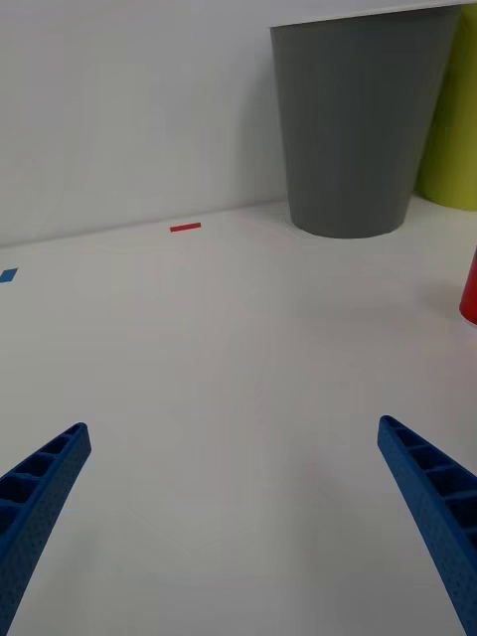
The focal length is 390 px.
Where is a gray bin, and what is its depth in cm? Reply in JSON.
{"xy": [357, 117], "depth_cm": 40.2}
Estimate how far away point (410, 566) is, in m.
0.187
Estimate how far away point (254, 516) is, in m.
0.215
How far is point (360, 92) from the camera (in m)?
0.386
